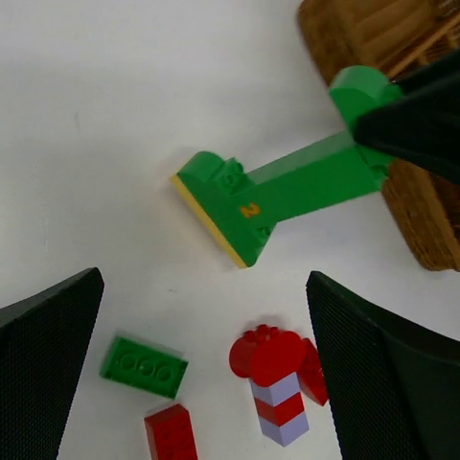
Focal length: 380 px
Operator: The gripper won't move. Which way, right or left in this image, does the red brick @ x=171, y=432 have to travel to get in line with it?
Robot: Right.
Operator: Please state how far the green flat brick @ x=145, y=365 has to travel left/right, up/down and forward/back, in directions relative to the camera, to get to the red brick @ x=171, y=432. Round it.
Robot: Right 2 cm, down 5 cm, back 1 cm.
